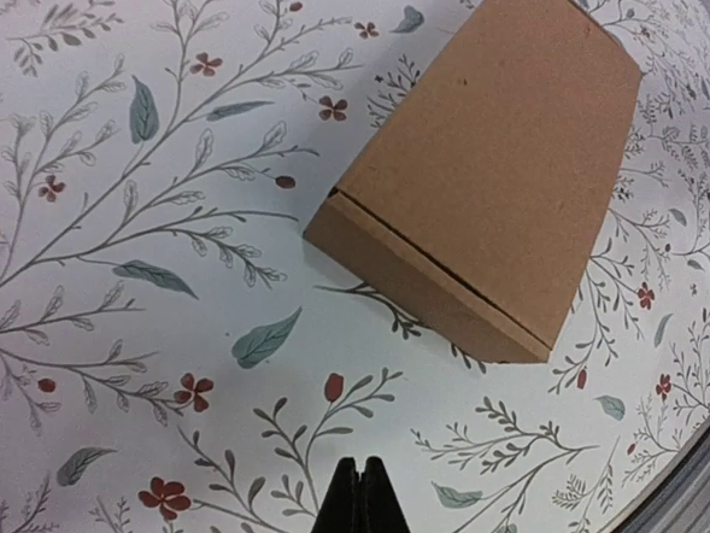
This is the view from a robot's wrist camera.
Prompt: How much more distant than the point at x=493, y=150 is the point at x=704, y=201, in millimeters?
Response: 122

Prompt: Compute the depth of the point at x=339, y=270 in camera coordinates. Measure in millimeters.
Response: 165

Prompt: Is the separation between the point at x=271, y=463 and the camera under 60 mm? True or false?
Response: False.

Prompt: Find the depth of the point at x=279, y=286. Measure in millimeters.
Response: 158

